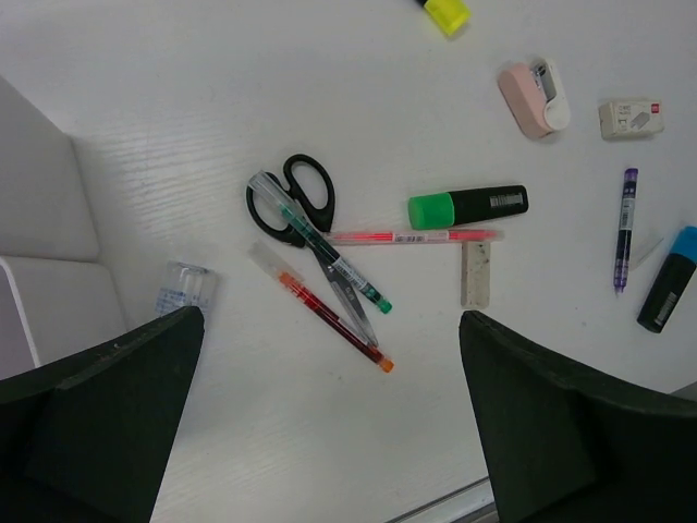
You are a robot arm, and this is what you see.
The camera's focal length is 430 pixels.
I'd like the distance from the camera to the green highlighter at 468,205. Roughly is fine. Don't use digits.
Thirty-three centimetres.
I'd like the distance from the camera to the red pen at 332,316. Roughly is fine. Don't use digits.
Thirty-two centimetres.
I'd like the distance from the camera to the thin pink pen at 408,235. Roughly is fine. Don't use digits.
Thirty-four centimetres.
I'd like the distance from the camera to the green-tipped pen at 346,271. Roughly is fine. Don't use digits.
Thirty-two centimetres.
I'd like the distance from the camera to the beige eraser at 475,272. Roughly is fine. Don't use digits.
Thirty-five centimetres.
I'd like the distance from the camera to the container at 44,218. Roughly is fine. Don't use digits.
Twenty-one centimetres.
Which way should the end effector shift to line up with the thin pink pen at 408,235, left or right?
Right.
